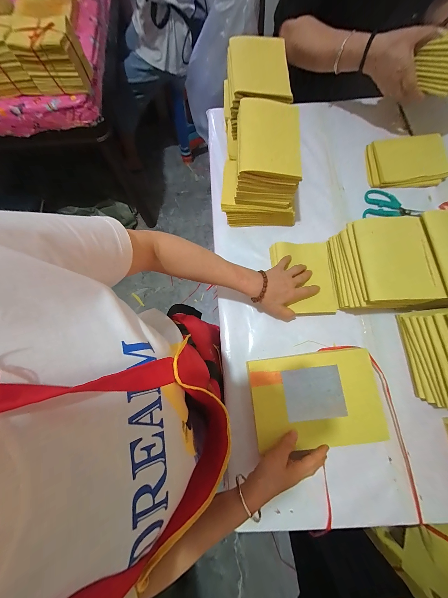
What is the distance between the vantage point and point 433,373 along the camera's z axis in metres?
0.386

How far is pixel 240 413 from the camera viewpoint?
41.1 cm

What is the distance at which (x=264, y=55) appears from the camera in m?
0.467

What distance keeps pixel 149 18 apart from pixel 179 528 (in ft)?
5.644

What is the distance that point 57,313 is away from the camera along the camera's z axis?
0.165 metres

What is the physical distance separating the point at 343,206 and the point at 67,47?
950 millimetres

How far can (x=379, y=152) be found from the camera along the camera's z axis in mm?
542

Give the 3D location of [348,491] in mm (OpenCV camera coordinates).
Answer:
(234, 361, 400)

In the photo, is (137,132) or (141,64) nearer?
(141,64)

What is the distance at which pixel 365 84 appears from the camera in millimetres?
586

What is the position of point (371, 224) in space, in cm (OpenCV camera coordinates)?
(28.2, -14.2, 40.8)

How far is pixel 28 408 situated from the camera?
0.134 m

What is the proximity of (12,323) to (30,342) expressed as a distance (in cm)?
1.7

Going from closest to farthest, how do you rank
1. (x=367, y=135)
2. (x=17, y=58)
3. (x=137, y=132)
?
1. (x=367, y=135)
2. (x=17, y=58)
3. (x=137, y=132)

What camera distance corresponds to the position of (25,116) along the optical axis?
0.778 m

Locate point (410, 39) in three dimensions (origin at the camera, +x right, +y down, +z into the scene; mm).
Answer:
(382, -532, 437)

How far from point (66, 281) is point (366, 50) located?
0.758 m

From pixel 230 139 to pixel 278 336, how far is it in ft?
1.555

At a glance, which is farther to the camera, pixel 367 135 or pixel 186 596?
pixel 186 596

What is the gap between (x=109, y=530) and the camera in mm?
150

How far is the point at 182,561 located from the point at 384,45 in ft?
3.231

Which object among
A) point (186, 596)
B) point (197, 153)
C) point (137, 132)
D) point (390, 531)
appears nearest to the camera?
point (390, 531)

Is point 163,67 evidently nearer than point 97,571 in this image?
No
